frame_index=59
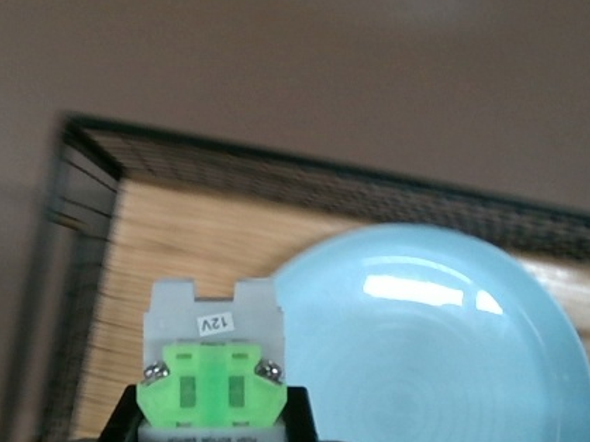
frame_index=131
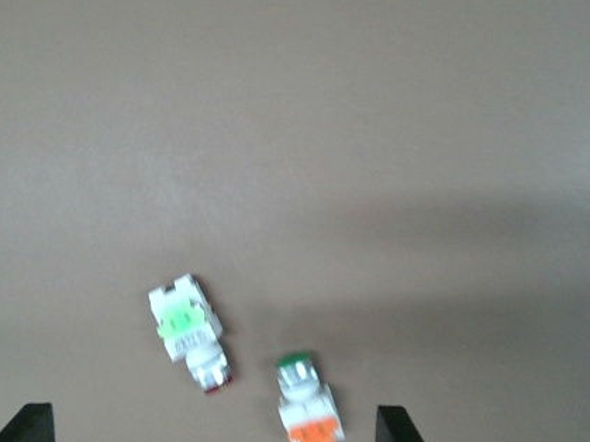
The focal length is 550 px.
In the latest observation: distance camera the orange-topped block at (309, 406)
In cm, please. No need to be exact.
Maybe 38cm.
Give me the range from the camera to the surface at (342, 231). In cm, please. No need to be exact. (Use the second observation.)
Looks like 40cm.
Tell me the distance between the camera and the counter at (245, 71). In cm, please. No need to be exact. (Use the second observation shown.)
It's about 40cm away.
